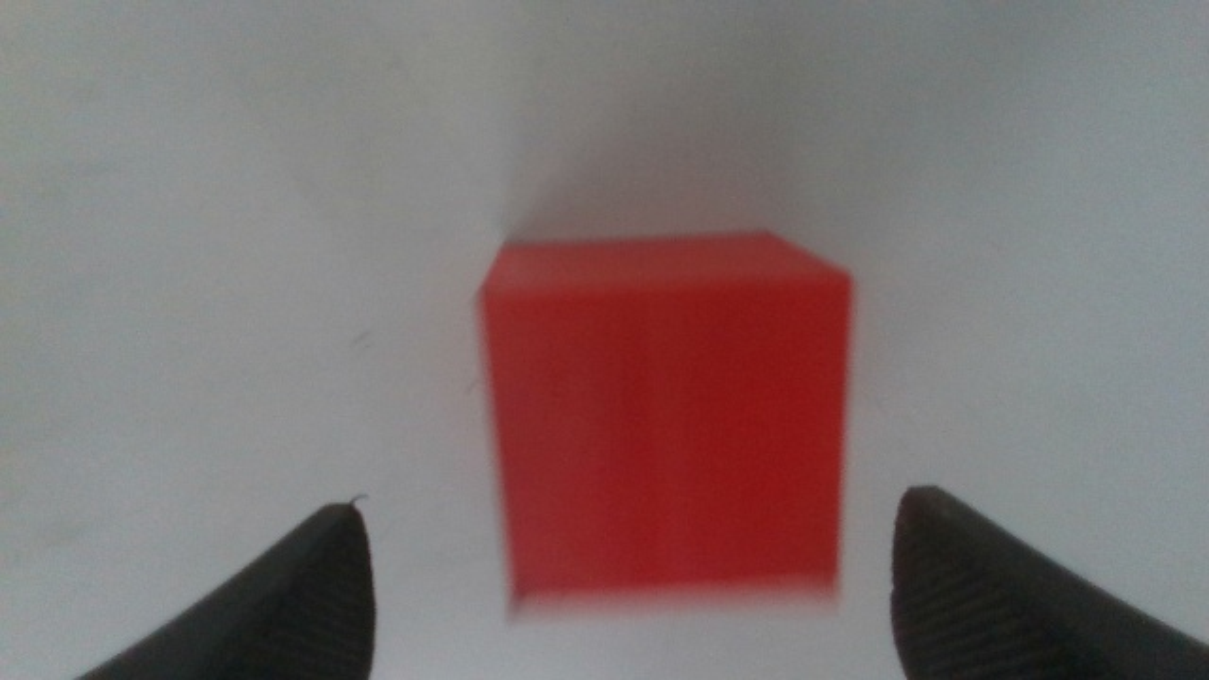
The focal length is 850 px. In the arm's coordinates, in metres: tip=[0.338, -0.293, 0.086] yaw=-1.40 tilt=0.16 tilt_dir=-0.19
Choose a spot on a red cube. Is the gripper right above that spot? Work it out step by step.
Red cube: at (660, 425)
Going straight down, the gripper lands at: (627, 486)
Gap right in the picture ≈ 0.006 m
Gap up in the picture ≈ 0.010 m
Picture right, in the arm's axes = (cos(yaw), sin(yaw)) = (cos(-1.40), sin(-1.40)) = (0.170, -0.985)
Picture up, in the arm's axes = (-sin(yaw), cos(yaw)) = (0.985, 0.170)
Move = gap right × picture right + gap up × picture up = 0.006 × (0.170, -0.985) + 0.010 × (0.985, 0.170) = (0.011, -0.004) m
Goal = tip + move = (0.338, -0.293) + (0.011, -0.004) = (0.349, -0.297) m
Length of the move = √(0.011² + (-0.004)²) = 0.012 m
Lined up (within 0.02 m)? 0.012 < 0.02, so yes
